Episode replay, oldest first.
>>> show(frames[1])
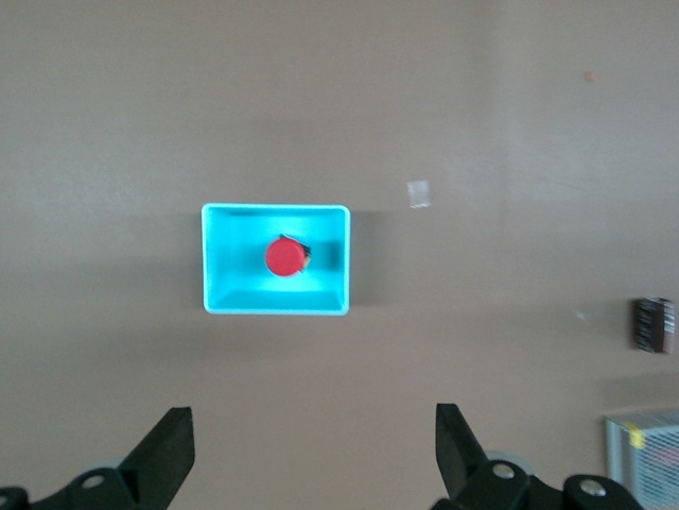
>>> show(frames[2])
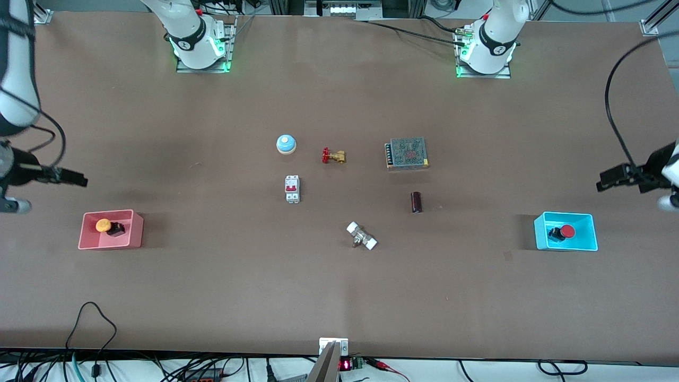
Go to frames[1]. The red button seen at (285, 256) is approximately 0.039 m in width.
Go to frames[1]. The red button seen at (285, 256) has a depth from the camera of 0.397 m.
